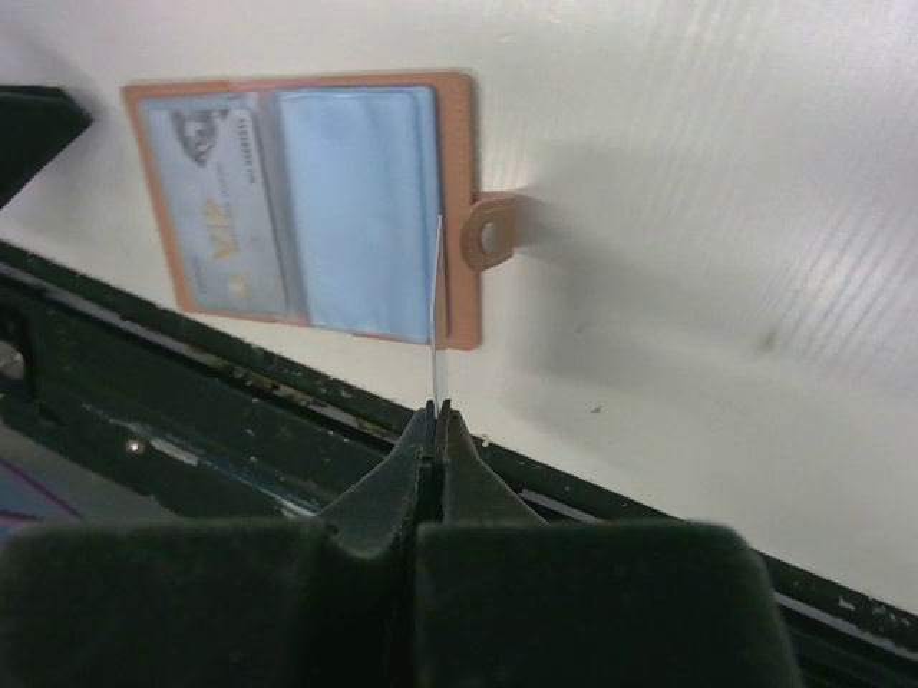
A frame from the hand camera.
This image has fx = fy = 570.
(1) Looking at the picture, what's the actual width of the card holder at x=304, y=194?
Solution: It measures about 0.103 m.
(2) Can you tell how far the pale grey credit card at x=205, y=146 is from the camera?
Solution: Around 0.230 m.
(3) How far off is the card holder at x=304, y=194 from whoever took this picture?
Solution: 0.228 m, roughly.
